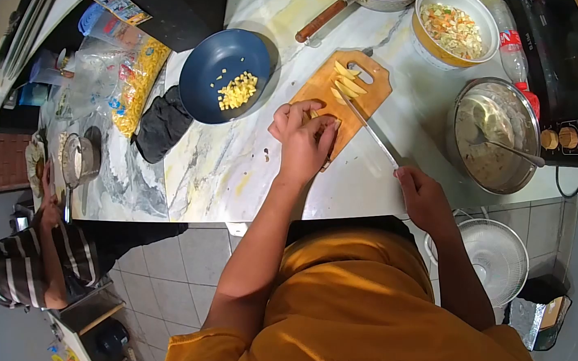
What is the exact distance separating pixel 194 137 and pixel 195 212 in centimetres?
16.1

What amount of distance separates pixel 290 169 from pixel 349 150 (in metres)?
0.131

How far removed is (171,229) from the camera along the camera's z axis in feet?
4.145

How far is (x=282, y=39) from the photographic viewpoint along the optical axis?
46.3 centimetres

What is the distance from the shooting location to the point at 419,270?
388 millimetres

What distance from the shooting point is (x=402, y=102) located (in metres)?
0.426

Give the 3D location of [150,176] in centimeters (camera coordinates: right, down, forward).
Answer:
(-33.9, -1.1, 54.6)

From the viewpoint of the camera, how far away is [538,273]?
1.058 metres

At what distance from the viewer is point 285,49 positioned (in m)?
0.463

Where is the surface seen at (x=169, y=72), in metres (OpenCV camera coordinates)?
(-0.300, -0.259, 0.521)

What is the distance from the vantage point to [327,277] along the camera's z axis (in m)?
0.331

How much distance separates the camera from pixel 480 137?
384 millimetres

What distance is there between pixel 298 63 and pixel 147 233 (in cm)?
96.5

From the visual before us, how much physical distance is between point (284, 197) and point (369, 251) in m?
0.164

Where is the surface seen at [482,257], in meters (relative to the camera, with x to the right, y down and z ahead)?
(0.876, 0.360, 0.859)

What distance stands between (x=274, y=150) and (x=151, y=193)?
329 millimetres

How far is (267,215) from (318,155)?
0.124 meters

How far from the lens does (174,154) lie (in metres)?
0.527
